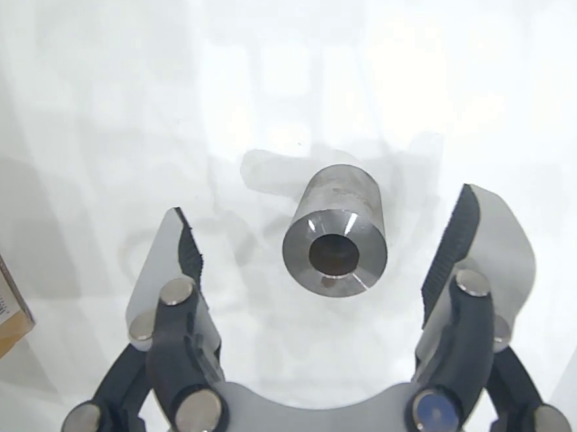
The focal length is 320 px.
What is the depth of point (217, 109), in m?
0.147
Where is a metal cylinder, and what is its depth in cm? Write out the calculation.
Pixel: (336, 238)
Endpoints: (287, 230), (384, 230)
Size in pixels = 384 − 287 = 97 px
Real size ≈ 3.3 cm
Depth = focal length × real size / size in pixels = 320 × 3.3 / 97 = 10.9 cm
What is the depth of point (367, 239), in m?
0.109
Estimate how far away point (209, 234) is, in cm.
17.5
